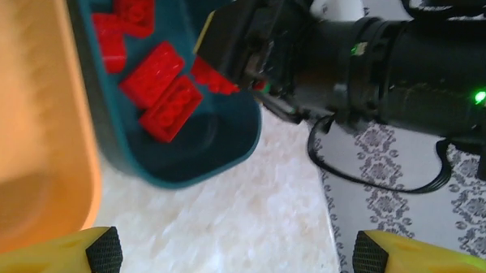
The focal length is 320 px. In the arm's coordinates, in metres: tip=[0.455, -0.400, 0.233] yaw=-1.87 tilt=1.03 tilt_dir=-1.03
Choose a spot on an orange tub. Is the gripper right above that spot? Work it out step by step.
Orange tub: pixel (30, 93)
Where the gripper would land: (26, 219)
Gap right in the image ≈ -0.011 m
Gap up in the image ≈ 0.093 m
Image right, in the arm's axes = (cos(yaw), sin(yaw)) = (cos(-1.87), sin(-1.87)) = (-0.295, -0.956)
Image up, in the arm's axes = (-sin(yaw), cos(yaw)) = (0.956, -0.295)
Move = gap right * image right + gap up * image up = -0.011 * (-0.295, -0.956) + 0.093 * (0.956, -0.295) = (0.092, -0.017) m
Goal = tip + move = (0.455, -0.400) + (0.092, -0.017) = (0.547, -0.417) m
Length of the move = sqrt(0.092^2 + (-0.017)^2) = 0.094 m
Lined up (within 0.02 m)? 0.094 >= 0.02, so no
